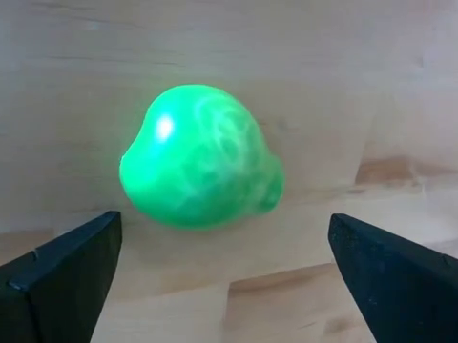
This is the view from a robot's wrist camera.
(1) teleop here, will the green toy fruit at pixel [198, 156] fit between the pads at 70 millimeters open? True or false?
Solution: true
(2) How far is the green toy fruit at pixel [198, 156] from where the picture was taken?
Solution: 80 millimeters
